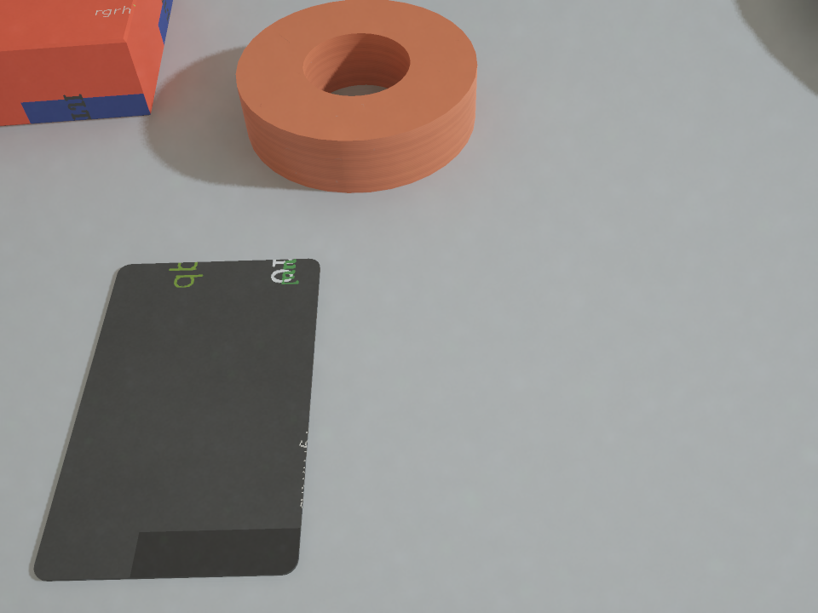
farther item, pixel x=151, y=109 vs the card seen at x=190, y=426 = pixel x=151, y=109
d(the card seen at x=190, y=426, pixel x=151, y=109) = 12.2 centimetres
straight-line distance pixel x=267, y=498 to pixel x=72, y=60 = 15.1 centimetres
